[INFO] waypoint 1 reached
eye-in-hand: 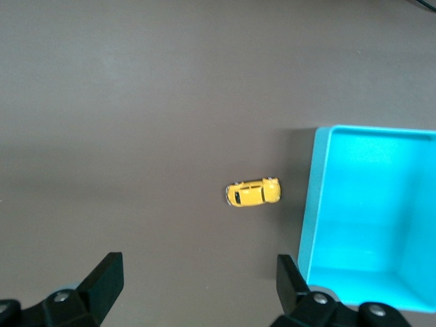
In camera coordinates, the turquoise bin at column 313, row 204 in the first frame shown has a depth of 46.6 centimeters.
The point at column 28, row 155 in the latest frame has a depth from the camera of 55.2 centimeters.
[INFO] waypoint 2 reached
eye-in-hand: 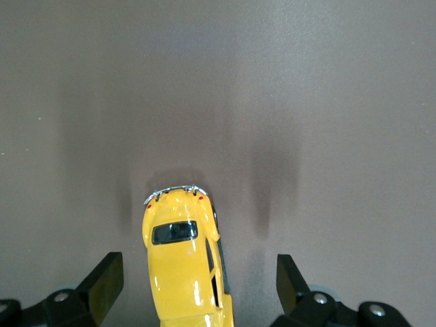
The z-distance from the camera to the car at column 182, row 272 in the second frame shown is 14.2 centimeters.
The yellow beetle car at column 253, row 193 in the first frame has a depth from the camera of 50.9 centimeters.
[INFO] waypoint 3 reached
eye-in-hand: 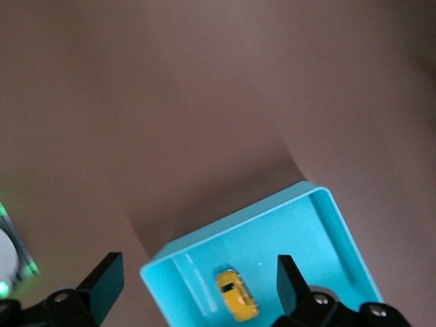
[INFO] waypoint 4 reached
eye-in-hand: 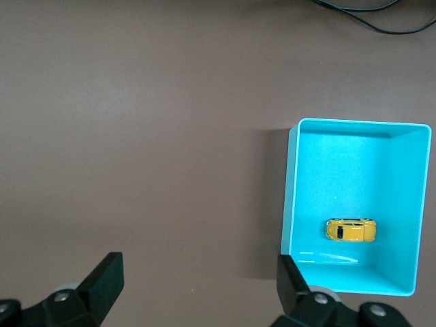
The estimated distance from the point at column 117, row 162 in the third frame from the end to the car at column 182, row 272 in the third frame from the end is 8.4 centimeters.
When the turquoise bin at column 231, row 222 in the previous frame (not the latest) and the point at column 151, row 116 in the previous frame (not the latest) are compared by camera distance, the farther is the point at column 151, row 116 in the previous frame (not the latest).
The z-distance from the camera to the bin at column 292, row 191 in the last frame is 48.9 centimeters.
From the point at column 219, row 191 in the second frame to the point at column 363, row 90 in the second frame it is 11.4 centimeters.
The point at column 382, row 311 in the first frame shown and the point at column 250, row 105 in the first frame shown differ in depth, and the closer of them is the point at column 382, row 311 in the first frame shown.
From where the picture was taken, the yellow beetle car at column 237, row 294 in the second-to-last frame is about 47.5 centimeters away.
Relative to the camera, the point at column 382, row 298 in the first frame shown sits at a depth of 48.8 centimeters.
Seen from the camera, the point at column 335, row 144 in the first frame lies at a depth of 51.8 centimeters.
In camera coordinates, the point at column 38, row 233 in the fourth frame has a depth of 59.1 centimeters.
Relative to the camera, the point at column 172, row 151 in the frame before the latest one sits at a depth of 49.1 centimeters.
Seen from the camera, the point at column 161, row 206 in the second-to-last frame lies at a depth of 50.8 centimeters.
